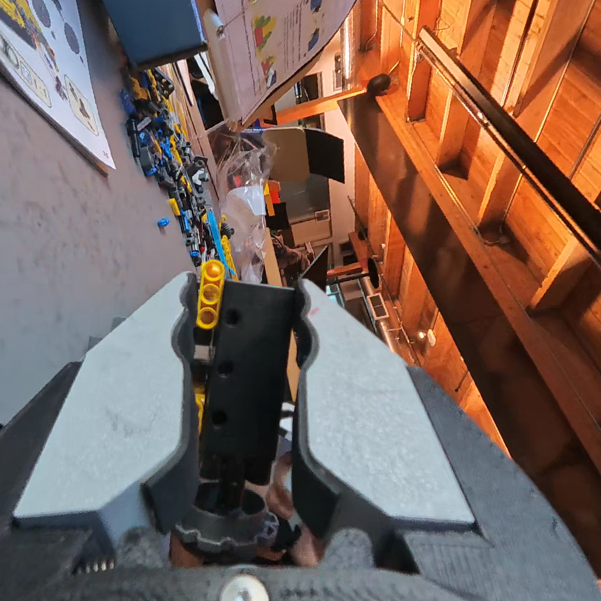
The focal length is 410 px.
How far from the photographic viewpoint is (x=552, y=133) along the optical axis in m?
4.160

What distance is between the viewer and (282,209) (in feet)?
14.734

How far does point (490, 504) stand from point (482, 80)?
5978 mm

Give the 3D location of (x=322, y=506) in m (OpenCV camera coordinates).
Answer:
(0.003, 0.036, 0.071)

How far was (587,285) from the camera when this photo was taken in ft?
13.652

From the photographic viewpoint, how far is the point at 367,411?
0.271 feet

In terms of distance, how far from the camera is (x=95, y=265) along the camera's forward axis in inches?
6.67

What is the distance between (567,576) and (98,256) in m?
0.181

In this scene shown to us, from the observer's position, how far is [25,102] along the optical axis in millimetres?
142

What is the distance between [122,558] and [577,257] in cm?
452.2

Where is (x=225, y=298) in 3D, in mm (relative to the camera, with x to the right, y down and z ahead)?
(-25, 0, 128)

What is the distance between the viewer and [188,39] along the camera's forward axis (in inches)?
11.24

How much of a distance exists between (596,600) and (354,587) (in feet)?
0.108

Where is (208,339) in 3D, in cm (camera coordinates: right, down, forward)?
(-3.3, 1.4, 13.6)

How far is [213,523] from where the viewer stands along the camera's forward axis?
144 millimetres

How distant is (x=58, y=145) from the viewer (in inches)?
6.31
